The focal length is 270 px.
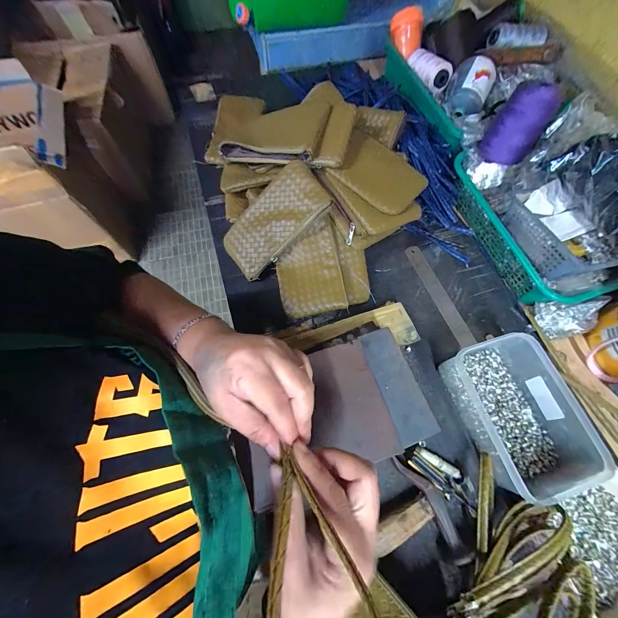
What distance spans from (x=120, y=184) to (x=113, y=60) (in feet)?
3.338

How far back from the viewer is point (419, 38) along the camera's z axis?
625 millimetres

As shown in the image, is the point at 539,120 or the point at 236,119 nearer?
the point at 539,120

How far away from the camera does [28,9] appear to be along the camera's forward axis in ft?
4.786

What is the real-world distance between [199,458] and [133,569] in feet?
0.205

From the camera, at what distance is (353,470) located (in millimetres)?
183

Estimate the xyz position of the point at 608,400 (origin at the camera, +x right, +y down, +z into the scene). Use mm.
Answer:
(497, 152, 449)

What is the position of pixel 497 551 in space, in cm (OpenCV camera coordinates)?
(21.4, 27.5, 30.7)

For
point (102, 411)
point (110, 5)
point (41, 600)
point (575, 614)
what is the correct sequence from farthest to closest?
point (110, 5), point (575, 614), point (102, 411), point (41, 600)

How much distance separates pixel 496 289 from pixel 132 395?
574mm

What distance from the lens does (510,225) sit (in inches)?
18.75

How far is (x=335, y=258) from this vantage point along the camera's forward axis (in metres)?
0.465

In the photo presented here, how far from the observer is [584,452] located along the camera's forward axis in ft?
1.263

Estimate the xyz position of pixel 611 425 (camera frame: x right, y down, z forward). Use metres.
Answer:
(0.485, 0.188, 0.434)

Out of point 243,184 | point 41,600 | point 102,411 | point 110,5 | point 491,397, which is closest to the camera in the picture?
point 41,600

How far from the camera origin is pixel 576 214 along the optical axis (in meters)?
0.459

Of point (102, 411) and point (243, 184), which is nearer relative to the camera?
point (102, 411)

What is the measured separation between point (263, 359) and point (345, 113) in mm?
445

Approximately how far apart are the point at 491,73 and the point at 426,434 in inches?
26.58

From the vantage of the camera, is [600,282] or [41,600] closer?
[41,600]

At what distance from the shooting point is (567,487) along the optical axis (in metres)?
0.325

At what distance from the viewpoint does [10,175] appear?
0.896 metres

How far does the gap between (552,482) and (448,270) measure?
1.129 ft
